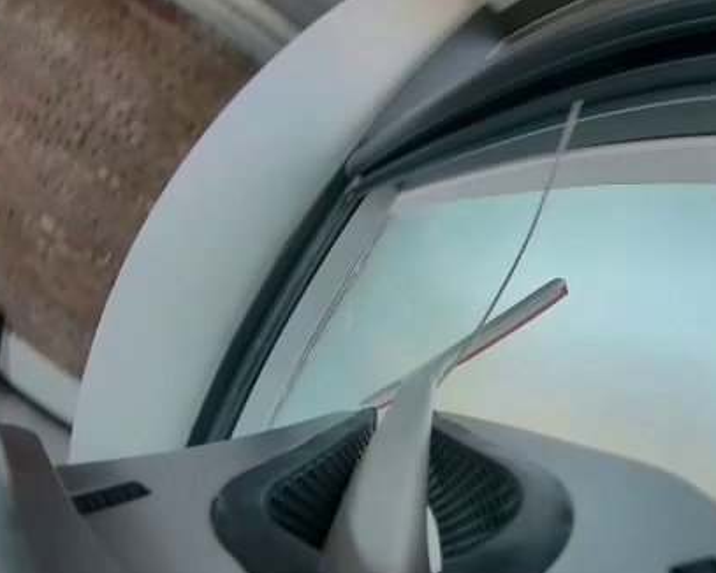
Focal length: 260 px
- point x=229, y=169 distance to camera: 46 cm
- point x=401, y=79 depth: 53 cm
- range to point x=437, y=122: 22 cm
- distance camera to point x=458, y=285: 24 cm
